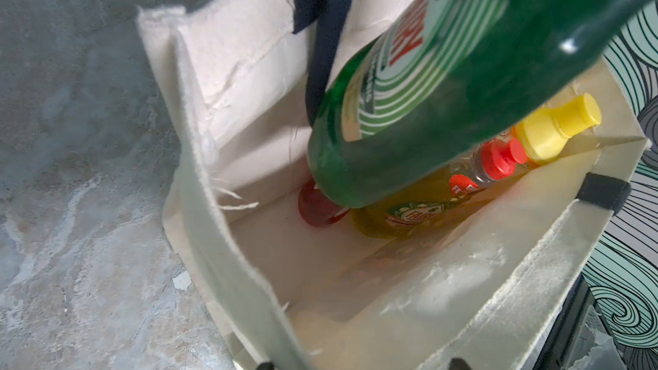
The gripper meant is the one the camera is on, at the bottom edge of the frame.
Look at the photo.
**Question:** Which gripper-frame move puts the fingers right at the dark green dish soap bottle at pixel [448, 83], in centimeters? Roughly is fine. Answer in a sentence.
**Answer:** That's 3 centimetres to the right, 8 centimetres up and 4 centimetres forward.

